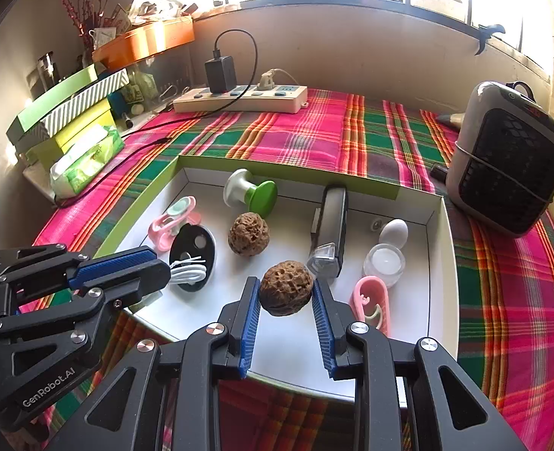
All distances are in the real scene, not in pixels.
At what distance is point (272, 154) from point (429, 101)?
15.74 inches

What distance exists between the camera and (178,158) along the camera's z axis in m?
0.21

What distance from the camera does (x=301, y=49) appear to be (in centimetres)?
40.6

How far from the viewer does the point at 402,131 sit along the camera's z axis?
0.29 metres

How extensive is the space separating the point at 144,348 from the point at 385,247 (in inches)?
5.73

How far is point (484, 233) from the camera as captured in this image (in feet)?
0.52

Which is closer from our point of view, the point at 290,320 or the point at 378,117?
the point at 290,320

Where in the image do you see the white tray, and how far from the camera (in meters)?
(443, 274), 0.121 meters

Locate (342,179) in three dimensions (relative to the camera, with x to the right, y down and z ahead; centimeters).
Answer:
(5.0, -3.5, 17.0)

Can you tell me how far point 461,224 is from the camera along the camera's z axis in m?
0.17

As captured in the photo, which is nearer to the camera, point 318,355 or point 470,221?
point 318,355

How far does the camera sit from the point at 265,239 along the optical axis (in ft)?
0.52

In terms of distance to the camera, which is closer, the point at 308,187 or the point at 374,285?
the point at 374,285

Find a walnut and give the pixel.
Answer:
[285,288]

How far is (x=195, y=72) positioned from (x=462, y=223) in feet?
2.17

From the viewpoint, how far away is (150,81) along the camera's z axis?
40.8 cm

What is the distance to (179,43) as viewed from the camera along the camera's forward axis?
389 mm

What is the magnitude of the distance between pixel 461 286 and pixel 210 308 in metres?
0.19

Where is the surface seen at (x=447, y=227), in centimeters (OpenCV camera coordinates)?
(11.6, 0.1, 12.9)
